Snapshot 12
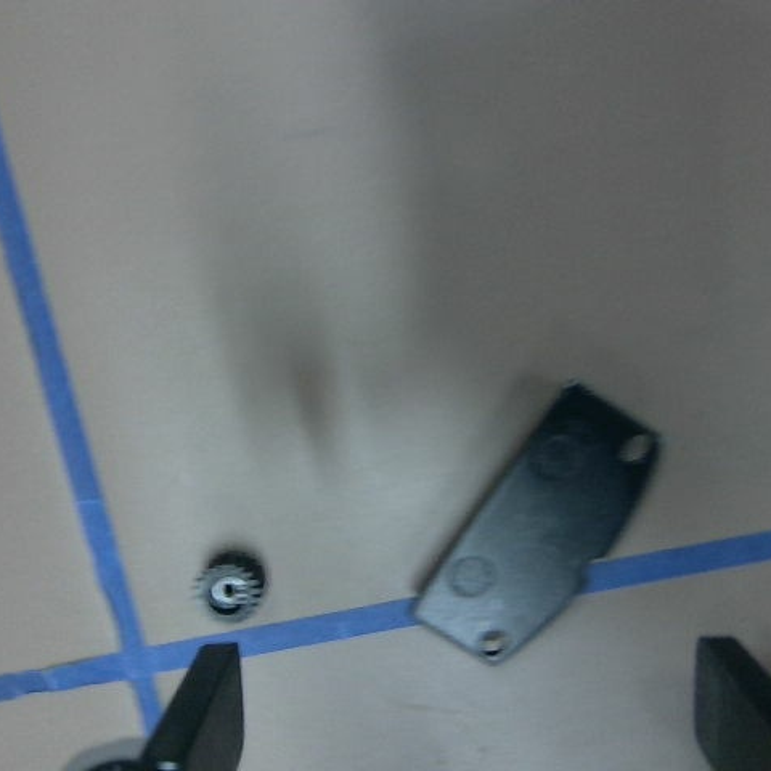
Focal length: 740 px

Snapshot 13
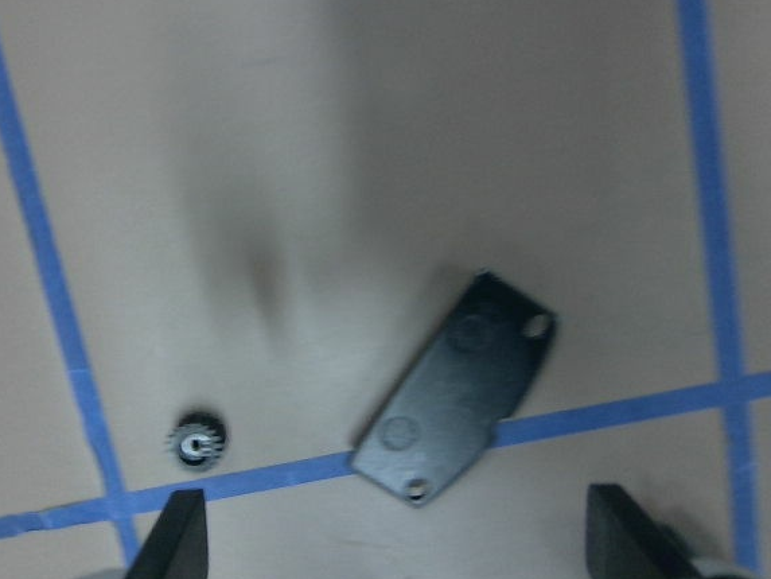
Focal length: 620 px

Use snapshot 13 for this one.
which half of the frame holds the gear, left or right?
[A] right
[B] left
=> B
